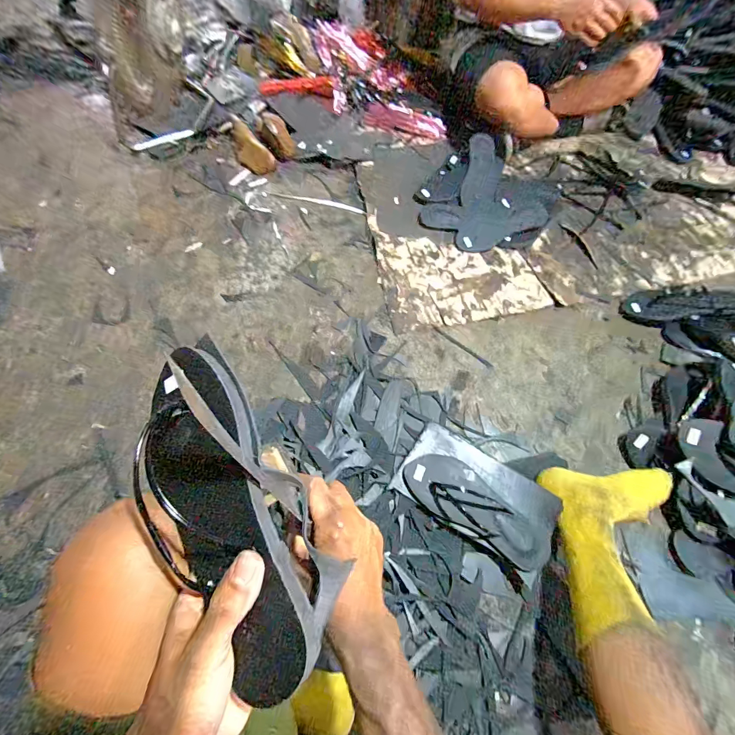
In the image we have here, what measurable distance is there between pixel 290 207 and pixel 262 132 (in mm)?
312

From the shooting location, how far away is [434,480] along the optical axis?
61.8cm

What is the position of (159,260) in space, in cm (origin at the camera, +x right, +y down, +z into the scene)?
(-50.7, -26.0, 89.1)

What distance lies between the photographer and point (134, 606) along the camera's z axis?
9.61 inches

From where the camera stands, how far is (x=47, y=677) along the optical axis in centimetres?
23.7

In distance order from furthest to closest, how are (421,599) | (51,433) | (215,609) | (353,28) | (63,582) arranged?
(353,28) → (51,433) → (421,599) → (63,582) → (215,609)

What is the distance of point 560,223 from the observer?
1012mm

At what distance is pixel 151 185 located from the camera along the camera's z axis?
1014 mm

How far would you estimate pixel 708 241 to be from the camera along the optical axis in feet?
3.29

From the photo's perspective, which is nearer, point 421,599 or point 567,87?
point 421,599

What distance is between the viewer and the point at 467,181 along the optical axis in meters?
1.00

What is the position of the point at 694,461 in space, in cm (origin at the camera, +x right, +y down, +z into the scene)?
(54.9, 15.8, 61.3)

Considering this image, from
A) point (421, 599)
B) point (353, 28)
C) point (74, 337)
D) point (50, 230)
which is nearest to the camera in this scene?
point (421, 599)

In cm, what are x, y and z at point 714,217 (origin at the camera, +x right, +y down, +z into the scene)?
(100.3, -43.3, 105.6)

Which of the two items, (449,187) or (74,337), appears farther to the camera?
(449,187)

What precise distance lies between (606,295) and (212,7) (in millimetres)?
1909

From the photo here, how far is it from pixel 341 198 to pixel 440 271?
37.2cm

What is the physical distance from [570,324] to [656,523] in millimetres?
434

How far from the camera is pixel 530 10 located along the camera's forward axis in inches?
40.93

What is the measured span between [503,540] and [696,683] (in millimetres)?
337

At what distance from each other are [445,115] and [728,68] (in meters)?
0.83

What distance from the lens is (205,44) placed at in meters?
1.38

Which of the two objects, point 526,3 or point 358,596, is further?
point 526,3
